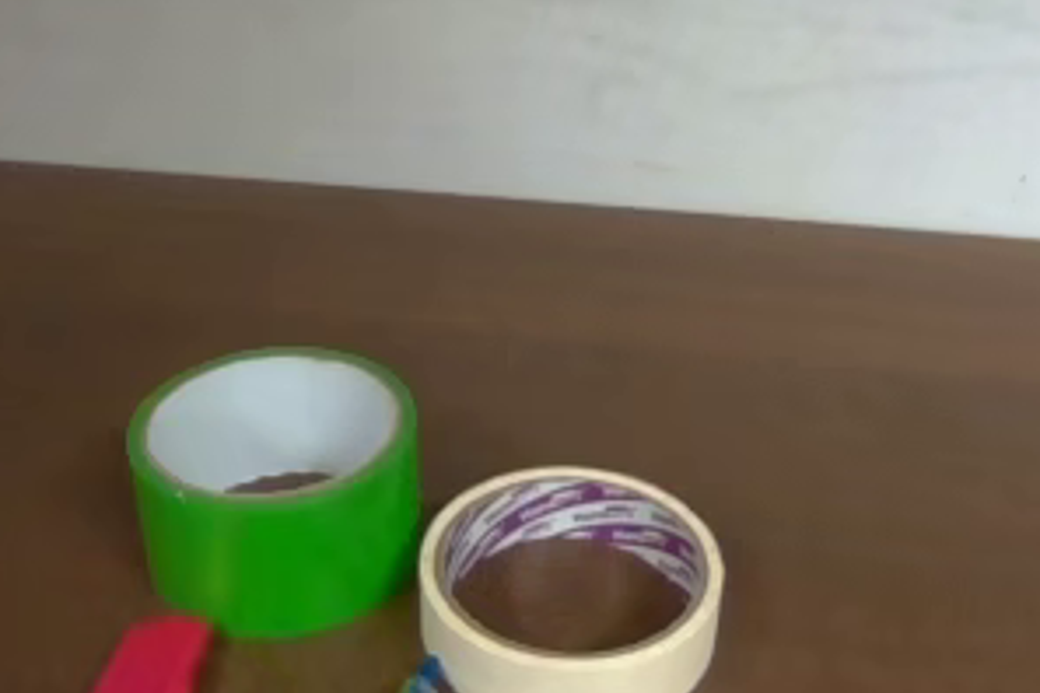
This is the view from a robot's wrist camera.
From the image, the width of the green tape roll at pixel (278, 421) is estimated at 0.083 m.
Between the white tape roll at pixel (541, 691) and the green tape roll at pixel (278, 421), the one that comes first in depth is the white tape roll.
